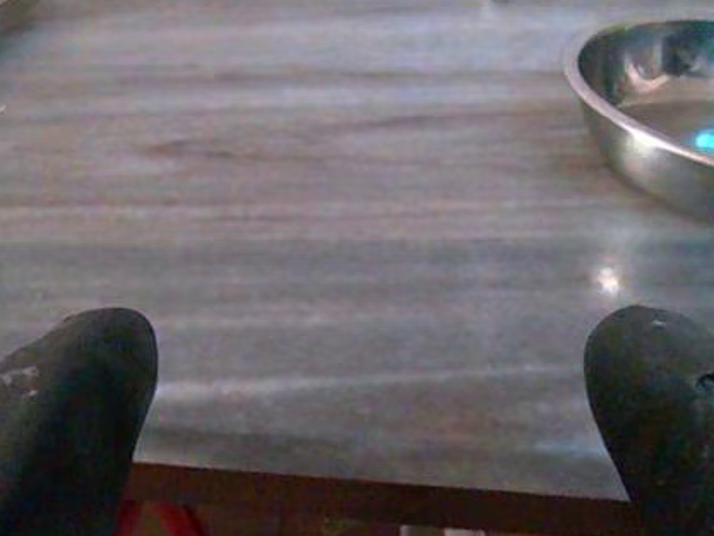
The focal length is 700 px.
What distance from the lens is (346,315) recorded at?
0.169 meters

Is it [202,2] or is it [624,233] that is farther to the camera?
[202,2]

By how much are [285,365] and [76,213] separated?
0.093 meters

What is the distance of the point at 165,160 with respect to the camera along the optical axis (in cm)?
23.2

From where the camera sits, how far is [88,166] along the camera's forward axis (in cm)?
22.9

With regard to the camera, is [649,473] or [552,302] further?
[552,302]

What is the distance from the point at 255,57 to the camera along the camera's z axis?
1.017 feet

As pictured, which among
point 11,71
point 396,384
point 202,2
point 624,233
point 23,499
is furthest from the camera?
point 202,2

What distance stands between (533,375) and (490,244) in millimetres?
51

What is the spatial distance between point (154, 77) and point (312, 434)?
201 mm

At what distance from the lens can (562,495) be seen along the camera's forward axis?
0.142m

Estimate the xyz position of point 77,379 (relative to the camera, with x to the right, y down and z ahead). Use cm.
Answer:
(-3.1, 1.2, 7.5)

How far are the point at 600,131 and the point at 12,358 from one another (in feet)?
0.597

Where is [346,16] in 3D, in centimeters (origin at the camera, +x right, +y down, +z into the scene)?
(-0.5, -12.6, 35.9)

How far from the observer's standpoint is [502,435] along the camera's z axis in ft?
0.467

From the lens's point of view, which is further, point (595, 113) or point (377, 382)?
point (595, 113)

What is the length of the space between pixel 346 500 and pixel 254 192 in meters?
0.105

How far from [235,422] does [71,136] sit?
0.150 m

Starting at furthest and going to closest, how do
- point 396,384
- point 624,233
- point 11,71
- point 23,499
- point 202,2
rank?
1. point 202,2
2. point 11,71
3. point 624,233
4. point 396,384
5. point 23,499

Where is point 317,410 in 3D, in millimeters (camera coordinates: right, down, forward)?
(-8, 30, 146)

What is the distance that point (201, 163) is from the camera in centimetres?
23.1

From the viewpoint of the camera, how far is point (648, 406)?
3.31 inches

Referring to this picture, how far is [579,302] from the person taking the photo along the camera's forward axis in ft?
0.572
